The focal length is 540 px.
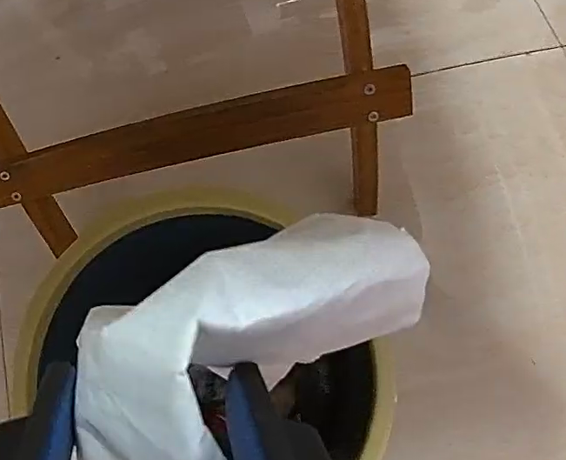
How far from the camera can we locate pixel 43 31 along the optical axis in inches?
26.61

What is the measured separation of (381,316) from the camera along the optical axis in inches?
4.97

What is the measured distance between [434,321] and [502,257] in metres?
0.10

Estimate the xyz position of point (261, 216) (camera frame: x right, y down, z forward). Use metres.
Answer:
(-0.013, -0.008, 0.329)

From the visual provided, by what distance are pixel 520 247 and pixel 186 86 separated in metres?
0.43

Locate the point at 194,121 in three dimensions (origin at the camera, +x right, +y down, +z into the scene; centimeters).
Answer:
(-7.2, -9.0, 43.2)

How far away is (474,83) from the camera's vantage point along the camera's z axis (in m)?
0.60

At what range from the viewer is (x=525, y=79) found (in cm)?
59.4

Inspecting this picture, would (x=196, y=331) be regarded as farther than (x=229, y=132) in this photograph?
No

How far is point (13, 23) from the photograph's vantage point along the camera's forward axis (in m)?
0.69

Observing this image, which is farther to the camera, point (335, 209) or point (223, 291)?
point (335, 209)

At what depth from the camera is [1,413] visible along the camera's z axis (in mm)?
537

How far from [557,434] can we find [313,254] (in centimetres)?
51.9

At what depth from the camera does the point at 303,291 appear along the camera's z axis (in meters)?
0.11

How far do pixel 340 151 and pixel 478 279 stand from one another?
204 millimetres

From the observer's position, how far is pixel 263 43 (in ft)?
2.09

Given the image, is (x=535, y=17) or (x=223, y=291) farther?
(x=535, y=17)

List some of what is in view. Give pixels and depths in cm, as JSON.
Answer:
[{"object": "bin", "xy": [382, 406], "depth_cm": 28.7}, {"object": "crumpled white tissue", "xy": [234, 336], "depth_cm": 10.2}]
